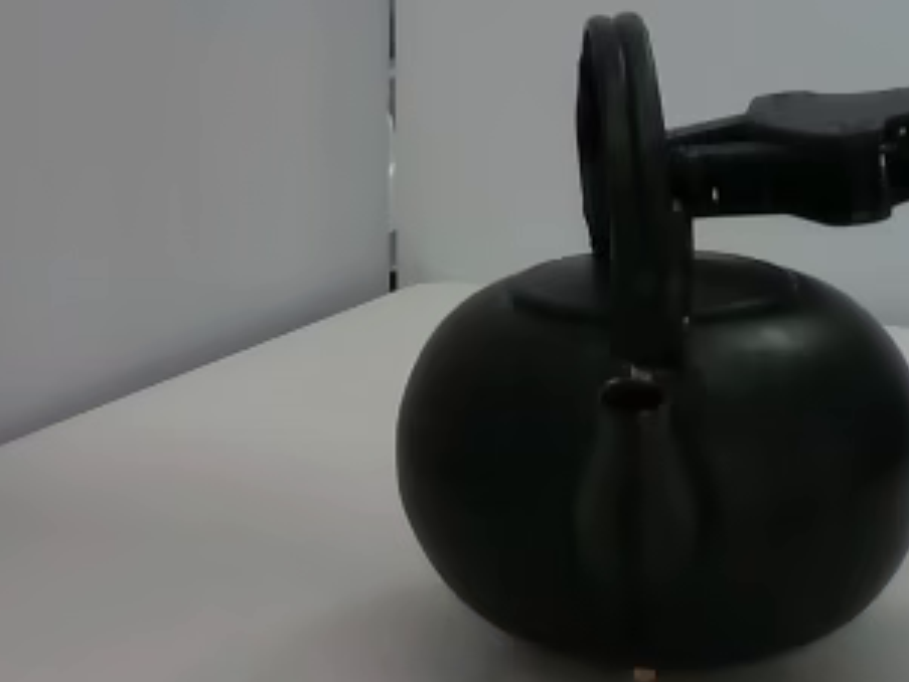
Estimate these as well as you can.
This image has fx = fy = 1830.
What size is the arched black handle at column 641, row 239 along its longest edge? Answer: 8.3 centimeters
